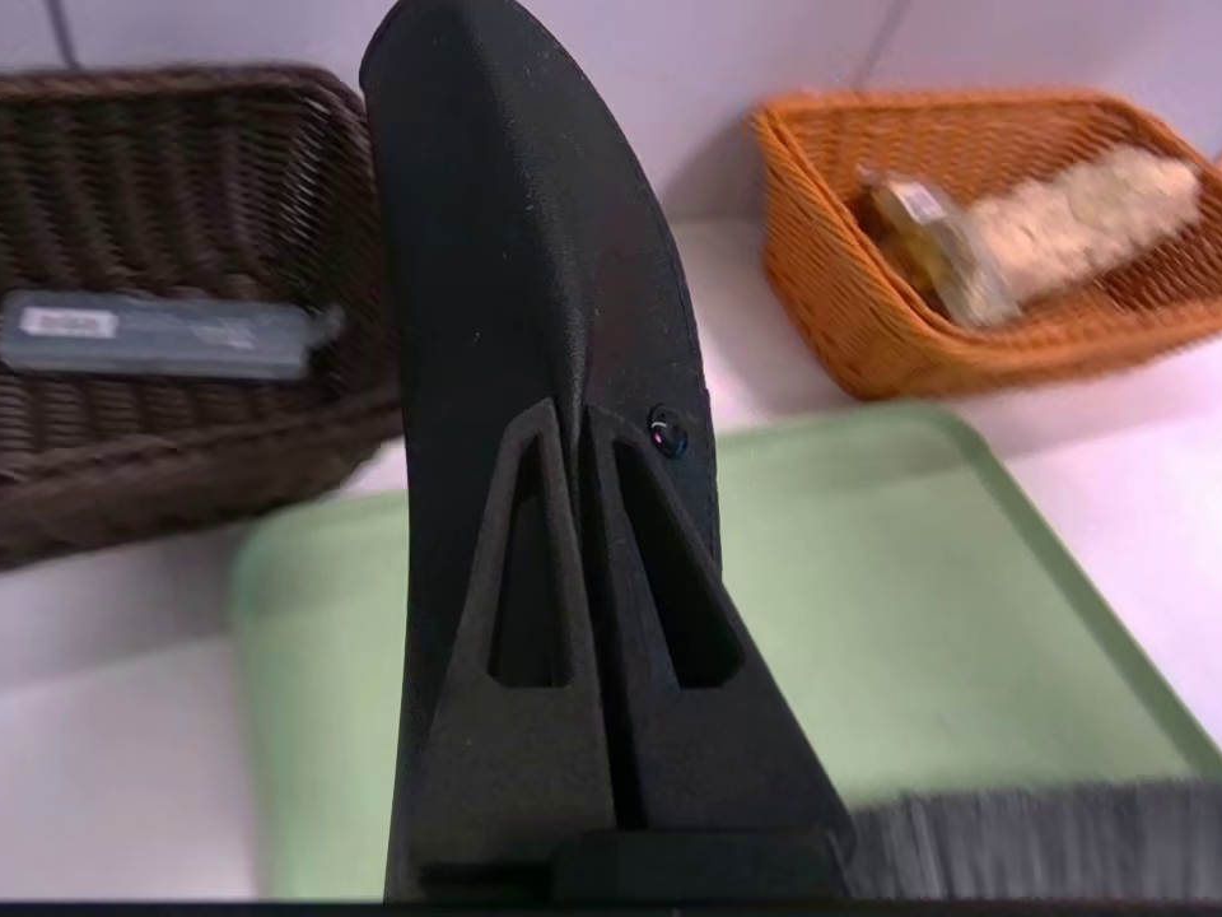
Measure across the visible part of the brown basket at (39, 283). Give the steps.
Physical span ≈ 18.7 cm
Opposite edges: (36, 73), (45, 559)
Span in pixels = √((45 - 36)² + (559 - 73)²) = 486 px
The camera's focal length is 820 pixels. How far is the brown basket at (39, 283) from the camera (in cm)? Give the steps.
Depth = focal length × physical span / span in pixels = 820 × 18.7 / 486 = 31.6 cm
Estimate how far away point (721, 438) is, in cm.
40.8
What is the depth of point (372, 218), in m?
0.34
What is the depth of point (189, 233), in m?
0.38
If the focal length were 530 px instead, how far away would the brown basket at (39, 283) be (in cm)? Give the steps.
Depth = focal length × physical span / span in pixels = 530 × 18.7 / 486 = 20.4 cm
